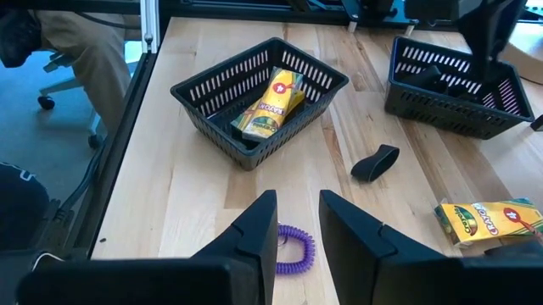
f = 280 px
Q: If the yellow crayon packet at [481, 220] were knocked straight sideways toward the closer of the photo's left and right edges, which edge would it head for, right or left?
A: right
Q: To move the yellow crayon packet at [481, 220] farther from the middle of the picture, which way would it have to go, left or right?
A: right
